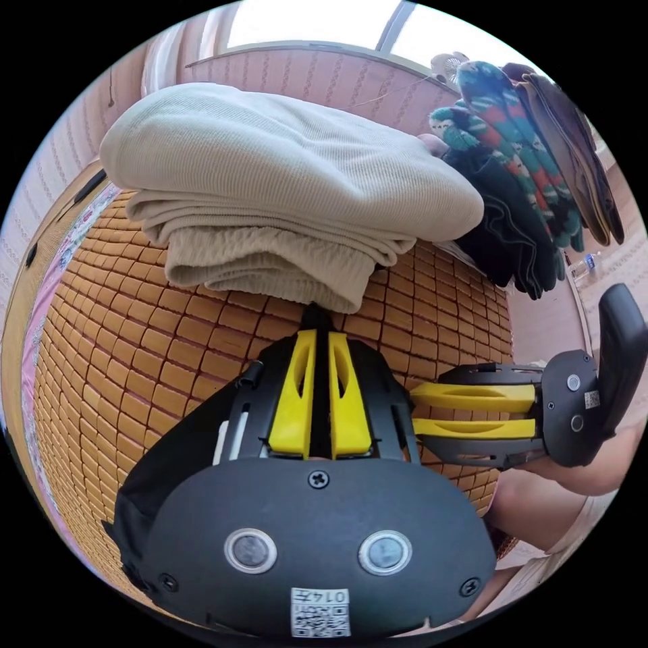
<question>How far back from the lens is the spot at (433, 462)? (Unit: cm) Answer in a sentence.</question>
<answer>The spot at (433, 462) lies at roughly 11.8 cm from the camera.</answer>
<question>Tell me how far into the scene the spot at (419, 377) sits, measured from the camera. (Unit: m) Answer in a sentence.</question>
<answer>The spot at (419, 377) appears at a camera distance of 0.143 m.</answer>
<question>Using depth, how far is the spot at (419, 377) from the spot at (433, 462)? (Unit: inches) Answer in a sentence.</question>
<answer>The estimated distance from the spot at (433, 462) to the spot at (419, 377) is 2.9 in.</answer>
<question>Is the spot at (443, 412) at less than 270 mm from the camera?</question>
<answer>yes</answer>
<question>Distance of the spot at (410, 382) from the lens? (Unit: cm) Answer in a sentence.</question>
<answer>In this image, the depth of the spot at (410, 382) is roughly 14.3 cm.</answer>
